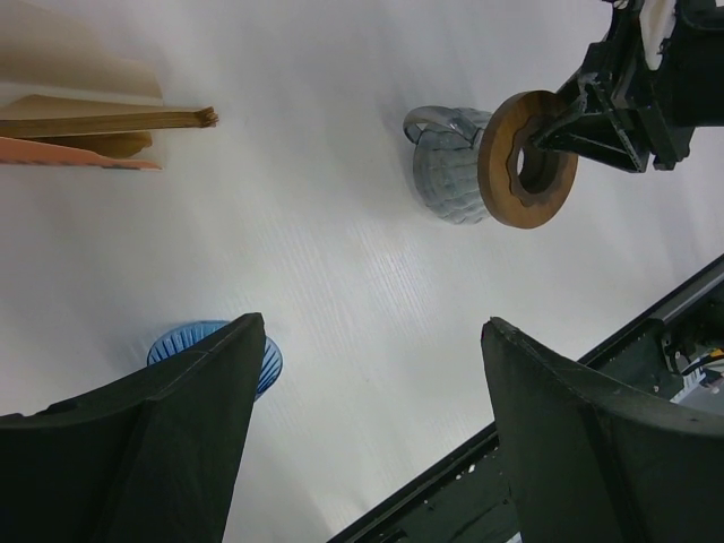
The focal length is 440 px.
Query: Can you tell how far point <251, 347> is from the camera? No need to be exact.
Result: 0.14 metres.
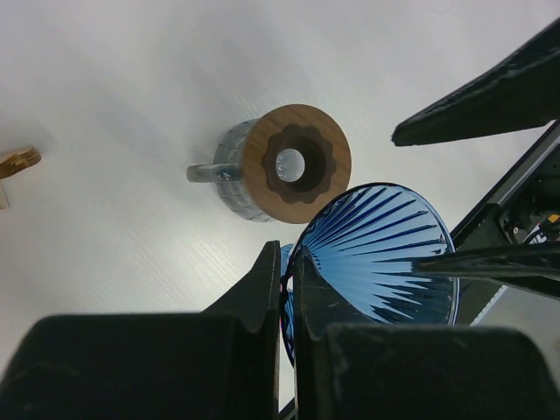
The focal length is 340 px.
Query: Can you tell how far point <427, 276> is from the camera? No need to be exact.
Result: 0.16 metres.
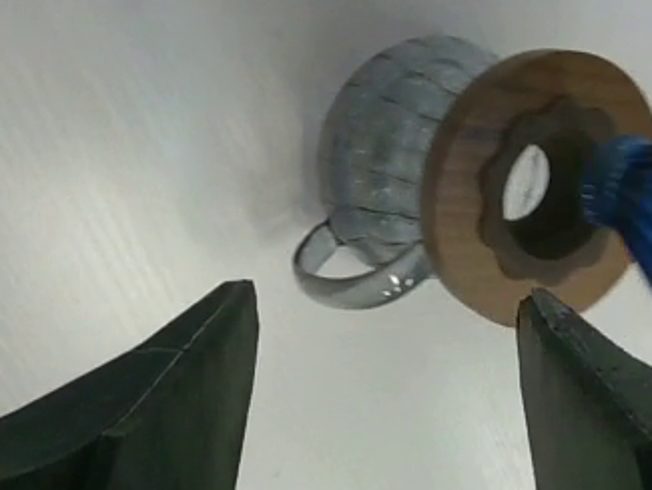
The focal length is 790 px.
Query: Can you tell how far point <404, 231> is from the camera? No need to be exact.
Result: 0.30 metres.
